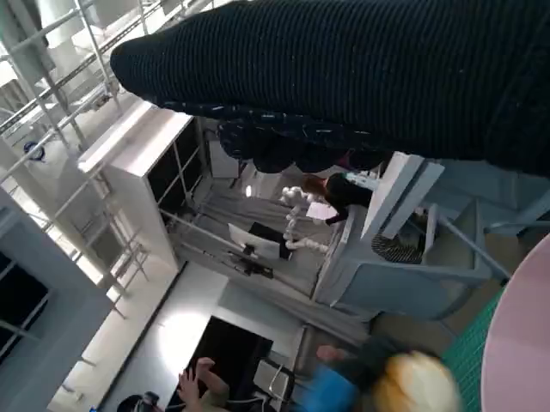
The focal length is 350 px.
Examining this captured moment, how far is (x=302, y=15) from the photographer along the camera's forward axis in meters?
0.069

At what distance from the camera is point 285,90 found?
72 mm

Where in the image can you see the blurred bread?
[412, 386]

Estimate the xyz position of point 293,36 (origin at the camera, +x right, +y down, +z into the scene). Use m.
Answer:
(0.004, -0.033, 0.068)

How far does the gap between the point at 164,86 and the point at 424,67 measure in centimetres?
5.7

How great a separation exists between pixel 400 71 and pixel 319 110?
0.67 inches

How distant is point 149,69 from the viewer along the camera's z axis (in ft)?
0.271

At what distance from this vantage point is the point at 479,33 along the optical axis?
5.7cm

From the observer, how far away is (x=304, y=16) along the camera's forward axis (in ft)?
0.225

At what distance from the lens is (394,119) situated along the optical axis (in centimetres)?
6.7

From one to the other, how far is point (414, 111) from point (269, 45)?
31 mm

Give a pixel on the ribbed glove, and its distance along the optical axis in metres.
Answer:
(361, 76), 0.066 metres

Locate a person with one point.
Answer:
(339, 190)

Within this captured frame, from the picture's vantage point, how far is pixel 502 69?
56 mm

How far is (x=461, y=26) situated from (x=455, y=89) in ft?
0.033

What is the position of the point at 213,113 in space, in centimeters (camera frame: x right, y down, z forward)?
(-1.5, -2.2, 8.5)

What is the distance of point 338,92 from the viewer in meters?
0.068
